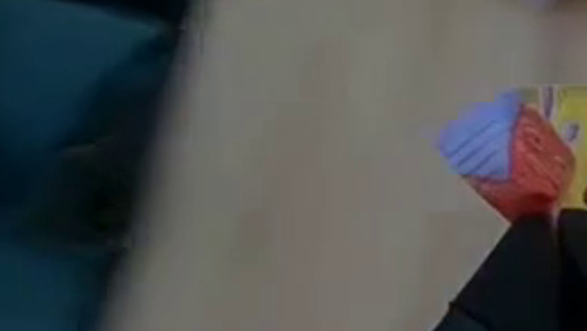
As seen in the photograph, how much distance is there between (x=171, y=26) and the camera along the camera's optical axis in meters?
0.44

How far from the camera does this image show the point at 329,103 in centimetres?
37.2

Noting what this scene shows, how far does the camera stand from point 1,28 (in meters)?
0.79

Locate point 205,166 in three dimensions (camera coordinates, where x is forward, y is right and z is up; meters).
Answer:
(0.395, -0.042, 0.000)

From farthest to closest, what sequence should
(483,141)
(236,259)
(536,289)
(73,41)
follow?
(73,41)
(236,259)
(483,141)
(536,289)

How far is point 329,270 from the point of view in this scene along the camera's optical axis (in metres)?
0.34

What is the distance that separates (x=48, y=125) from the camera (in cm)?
76.9

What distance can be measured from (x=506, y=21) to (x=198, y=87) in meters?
0.17

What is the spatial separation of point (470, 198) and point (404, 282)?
1.81 inches

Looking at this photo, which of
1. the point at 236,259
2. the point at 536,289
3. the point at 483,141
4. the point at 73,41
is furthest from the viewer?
the point at 73,41

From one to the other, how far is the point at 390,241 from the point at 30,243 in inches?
18.16

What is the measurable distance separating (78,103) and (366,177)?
482 mm

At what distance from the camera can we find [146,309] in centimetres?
38.0

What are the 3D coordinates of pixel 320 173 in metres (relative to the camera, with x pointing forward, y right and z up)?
(0.360, 0.015, -0.004)

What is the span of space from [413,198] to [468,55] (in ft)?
0.24

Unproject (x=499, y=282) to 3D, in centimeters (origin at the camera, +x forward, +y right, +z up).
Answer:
(7.8, 2.2, -1.3)

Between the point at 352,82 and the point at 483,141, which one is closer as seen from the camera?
the point at 483,141

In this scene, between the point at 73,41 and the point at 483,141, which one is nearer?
the point at 483,141

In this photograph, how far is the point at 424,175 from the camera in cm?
33.2

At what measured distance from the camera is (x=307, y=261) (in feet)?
1.14

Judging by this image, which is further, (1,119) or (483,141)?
(1,119)

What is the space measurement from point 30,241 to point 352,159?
439 mm

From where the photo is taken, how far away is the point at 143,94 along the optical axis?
0.42 metres
